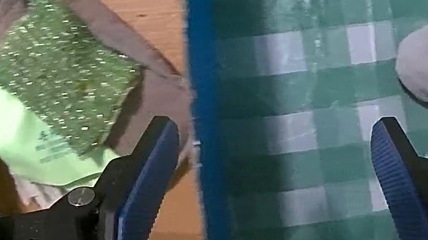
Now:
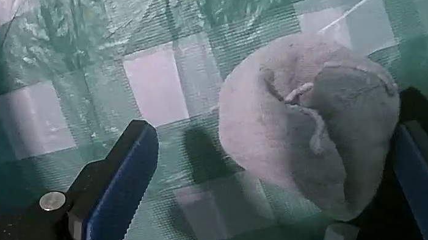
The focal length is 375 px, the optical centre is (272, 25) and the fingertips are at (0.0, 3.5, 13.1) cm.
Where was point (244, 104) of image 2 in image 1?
[414, 48]
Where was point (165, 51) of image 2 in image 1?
[370, 26]
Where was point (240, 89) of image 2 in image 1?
[411, 43]
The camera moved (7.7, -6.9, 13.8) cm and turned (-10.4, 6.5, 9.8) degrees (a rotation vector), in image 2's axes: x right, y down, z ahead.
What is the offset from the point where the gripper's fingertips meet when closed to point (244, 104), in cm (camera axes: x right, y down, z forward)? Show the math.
Match in image 1: (414, 48)
Lens distortion: small
Corrected for the turn = (414, 48) rotated by (10.4, -6.5, -9.8) degrees = (365, -40)
Parallax in y = -40 - 104 = -144 px
Pixels from centre = -40 - 25 = -65 px
Depth = (focal length * move down - pixels from centre * move ahead) / parallax = (375 * (-6.9) - (-65) * 13.8) / (-144) = (-2587.5 - (-897)) / (-144) = -1690.5 / (-144) = 11.7 cm
Right of the camera = (x - centre x) * depth / focal length = (244 - 272) * 11.7 / 375 = -0.9 cm
Down from the camera = (y - centre y) * depth / focal length = (104 - 25) * 11.7 / 375 = 2.5 cm
Offset = (right, down, depth) - fingertips = (-0.9, 2.5, 11.7) - (0.0, 3.5, 13.1) = (-0.9, -1.0, -1.4) cm
Is that point where the fingertips would close? maybe
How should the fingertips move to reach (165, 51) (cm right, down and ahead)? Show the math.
Match in image 1: (370, 26)
Lens distortion: small
Corrected for the turn = (370, 26) rotated by (10.4, -6.5, -9.8) degrees = (320, -55)
Parallax in x = 320 - 165 = 155 px
Pixels from centre = 320 - 272 = 48 px
Depth = (focal length * move right - pixels from centre * move ahead) / parallax = (375 * 7.7 - 48 * 13.8) / 155 = (2887.5 - 662.4) / 155 = 2225.1 / 155 = 14.4 cm
Right of the camera: about -4.3 cm
Down from the camera: about 1.0 cm
Offset = (right, down, depth) - fingertips = (-4.3, 1.0, 14.4) - (0.0, 3.5, 13.1) = (-4.3, -2.5, 1.3) cm
Is that point where the fingertips would close? no
